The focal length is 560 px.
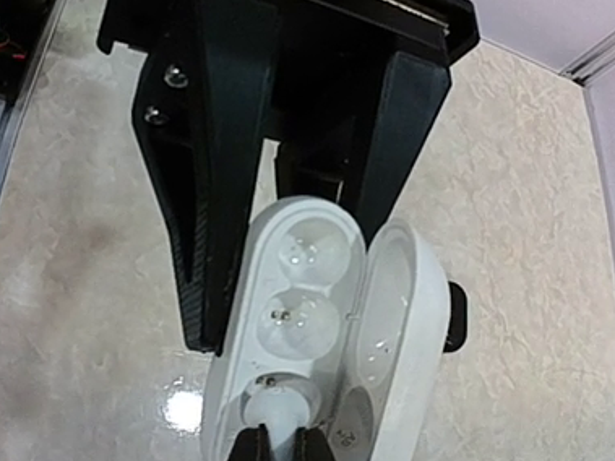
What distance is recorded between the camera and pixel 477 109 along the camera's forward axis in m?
0.63

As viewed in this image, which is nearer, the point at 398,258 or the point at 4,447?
the point at 398,258

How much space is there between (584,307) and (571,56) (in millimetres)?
409

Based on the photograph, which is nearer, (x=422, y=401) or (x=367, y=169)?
(x=422, y=401)

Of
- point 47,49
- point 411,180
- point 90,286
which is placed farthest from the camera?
point 411,180

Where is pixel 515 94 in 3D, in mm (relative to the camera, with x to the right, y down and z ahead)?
(273, -171, 675)

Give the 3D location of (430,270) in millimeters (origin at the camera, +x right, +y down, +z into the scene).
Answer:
(23, 7, 100)

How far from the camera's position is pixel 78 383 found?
36.8cm

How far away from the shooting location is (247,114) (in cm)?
11.2

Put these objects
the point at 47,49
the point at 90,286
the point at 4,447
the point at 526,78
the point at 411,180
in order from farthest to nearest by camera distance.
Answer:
the point at 526,78, the point at 411,180, the point at 47,49, the point at 90,286, the point at 4,447

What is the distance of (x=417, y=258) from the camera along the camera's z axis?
9.9cm

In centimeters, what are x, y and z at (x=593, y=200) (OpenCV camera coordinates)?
(38.4, -3.2, 67.9)

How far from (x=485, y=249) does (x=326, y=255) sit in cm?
49.6

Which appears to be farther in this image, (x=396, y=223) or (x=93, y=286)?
(x=93, y=286)

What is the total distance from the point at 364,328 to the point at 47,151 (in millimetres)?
380

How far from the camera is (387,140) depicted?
125mm

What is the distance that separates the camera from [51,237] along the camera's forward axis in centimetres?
39.0

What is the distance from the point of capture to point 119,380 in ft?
1.25

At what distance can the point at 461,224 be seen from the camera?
56.4 centimetres

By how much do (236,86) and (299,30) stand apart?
2.9 centimetres

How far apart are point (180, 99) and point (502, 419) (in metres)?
0.49

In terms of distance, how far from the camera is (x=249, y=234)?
110 millimetres

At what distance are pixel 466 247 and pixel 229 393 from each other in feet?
1.59
